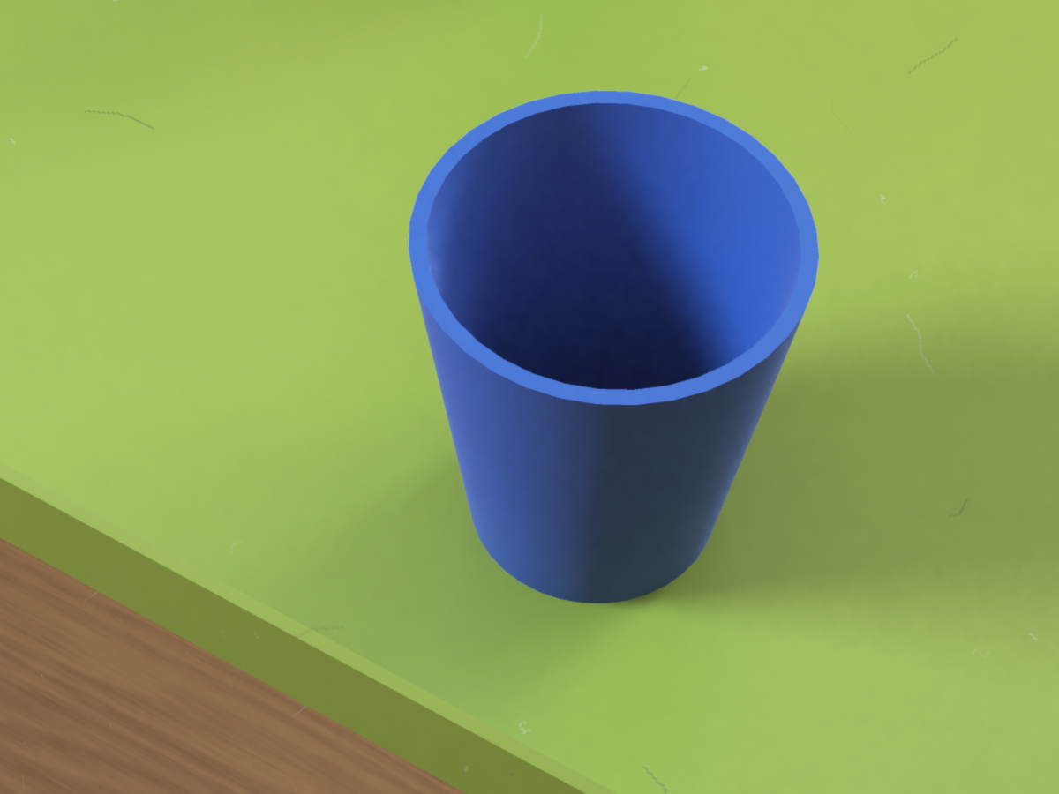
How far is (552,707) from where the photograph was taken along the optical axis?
1.371 feet

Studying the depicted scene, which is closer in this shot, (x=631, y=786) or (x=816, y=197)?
(x=631, y=786)

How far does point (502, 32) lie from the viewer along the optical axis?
52.1 cm

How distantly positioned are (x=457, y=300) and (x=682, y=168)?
0.047 metres

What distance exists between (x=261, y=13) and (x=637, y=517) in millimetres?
183

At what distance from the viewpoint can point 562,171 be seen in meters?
0.411

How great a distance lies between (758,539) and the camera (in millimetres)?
441

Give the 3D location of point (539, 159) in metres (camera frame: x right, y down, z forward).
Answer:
(0.002, -0.042, 0.407)

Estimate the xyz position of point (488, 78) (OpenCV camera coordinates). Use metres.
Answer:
(-0.009, -0.071, 0.512)

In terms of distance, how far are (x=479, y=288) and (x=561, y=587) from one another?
0.058m

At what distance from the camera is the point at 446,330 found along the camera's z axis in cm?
37.1

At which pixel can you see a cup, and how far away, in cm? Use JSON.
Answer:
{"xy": [606, 298], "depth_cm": 43.5}

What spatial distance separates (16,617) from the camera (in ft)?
4.972

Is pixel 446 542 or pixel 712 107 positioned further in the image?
pixel 712 107

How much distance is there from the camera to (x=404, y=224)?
48.6 centimetres

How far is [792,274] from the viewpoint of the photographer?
15.20 inches

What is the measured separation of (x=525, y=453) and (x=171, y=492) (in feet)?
0.300
